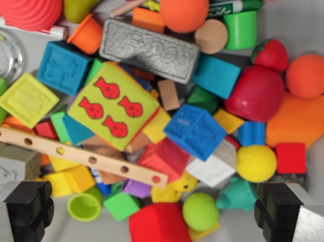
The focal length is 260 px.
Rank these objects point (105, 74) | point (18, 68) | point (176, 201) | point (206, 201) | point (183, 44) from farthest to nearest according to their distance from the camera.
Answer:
point (176, 201) > point (206, 201) > point (18, 68) > point (183, 44) > point (105, 74)

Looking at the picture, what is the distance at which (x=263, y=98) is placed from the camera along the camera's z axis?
340mm

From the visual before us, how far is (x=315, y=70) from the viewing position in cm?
34.5

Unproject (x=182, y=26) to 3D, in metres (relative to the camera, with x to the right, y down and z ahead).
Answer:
(0.020, -0.116, 0.310)

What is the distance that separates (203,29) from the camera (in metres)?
0.329

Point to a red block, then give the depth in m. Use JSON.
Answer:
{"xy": [160, 224], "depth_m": 0.403}

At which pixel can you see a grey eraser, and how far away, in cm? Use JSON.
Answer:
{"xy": [149, 50], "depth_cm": 32.8}

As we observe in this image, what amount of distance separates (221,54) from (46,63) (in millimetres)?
245

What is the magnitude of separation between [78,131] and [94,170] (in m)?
0.096

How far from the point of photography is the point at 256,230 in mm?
419

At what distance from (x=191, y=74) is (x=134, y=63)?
0.077 metres

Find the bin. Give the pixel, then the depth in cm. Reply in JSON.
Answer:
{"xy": [313, 30], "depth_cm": 37.0}

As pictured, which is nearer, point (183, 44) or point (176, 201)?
point (183, 44)

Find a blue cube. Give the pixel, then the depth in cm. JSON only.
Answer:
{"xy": [195, 131], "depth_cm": 33.5}

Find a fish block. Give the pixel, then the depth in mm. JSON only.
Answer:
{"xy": [113, 103], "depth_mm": 291}

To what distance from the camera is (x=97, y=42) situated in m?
0.344

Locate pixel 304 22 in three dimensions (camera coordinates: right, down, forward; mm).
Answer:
(197, -141, 367)

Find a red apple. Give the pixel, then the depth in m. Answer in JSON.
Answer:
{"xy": [254, 93], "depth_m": 0.340}

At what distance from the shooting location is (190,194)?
46.6 cm

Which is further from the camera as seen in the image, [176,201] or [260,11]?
[176,201]

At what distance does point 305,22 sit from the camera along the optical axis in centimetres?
36.7

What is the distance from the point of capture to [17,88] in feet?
1.117

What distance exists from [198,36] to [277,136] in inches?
7.56
